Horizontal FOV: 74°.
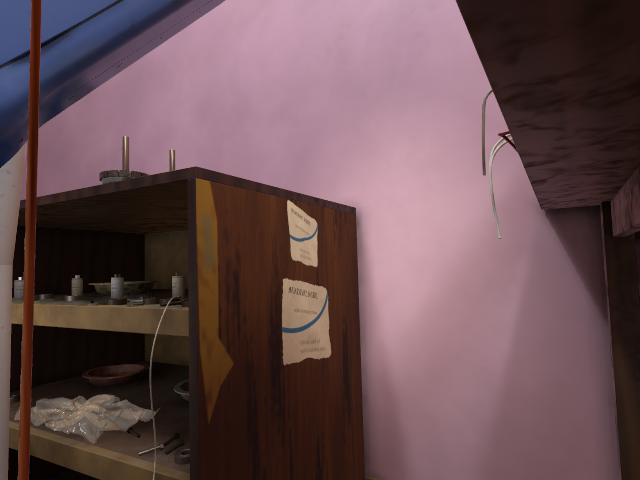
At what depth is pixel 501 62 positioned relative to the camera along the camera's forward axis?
9.51 inches

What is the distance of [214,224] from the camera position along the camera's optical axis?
2.195ft

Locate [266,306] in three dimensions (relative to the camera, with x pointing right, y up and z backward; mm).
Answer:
(-97, -120, -773)

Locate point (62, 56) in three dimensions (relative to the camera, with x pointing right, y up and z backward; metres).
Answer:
(-0.138, 0.098, -0.228)

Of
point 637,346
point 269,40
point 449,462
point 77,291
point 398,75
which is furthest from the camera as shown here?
point 269,40

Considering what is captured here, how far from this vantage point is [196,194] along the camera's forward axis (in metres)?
0.639

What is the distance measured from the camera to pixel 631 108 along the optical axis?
0.321m

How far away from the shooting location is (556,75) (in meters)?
0.260

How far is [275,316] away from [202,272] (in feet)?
0.667

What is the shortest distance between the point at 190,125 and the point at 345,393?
40.13 inches

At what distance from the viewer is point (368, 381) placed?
1111 mm

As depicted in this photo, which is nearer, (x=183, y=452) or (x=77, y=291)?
(x=183, y=452)

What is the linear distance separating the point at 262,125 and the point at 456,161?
0.607 meters

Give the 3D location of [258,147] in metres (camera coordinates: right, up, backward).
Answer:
(-0.190, 0.286, -1.323)

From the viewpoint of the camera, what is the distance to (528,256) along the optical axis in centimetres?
94.0

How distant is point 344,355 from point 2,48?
927 millimetres

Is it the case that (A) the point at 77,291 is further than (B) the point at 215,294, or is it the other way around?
(A) the point at 77,291

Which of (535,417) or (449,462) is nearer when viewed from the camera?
(535,417)

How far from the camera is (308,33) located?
1.250 m

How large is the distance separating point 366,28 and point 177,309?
914 mm

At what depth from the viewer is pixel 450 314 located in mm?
1016

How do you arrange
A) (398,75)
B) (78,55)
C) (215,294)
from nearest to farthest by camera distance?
(78,55)
(215,294)
(398,75)

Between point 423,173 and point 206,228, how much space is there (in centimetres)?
61.3
